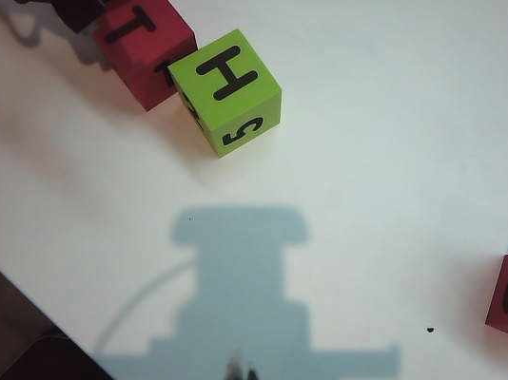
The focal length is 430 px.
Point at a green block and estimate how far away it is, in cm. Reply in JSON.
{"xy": [226, 86], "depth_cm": 26.4}
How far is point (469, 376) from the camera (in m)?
0.282
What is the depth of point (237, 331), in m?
0.281
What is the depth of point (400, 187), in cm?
30.8
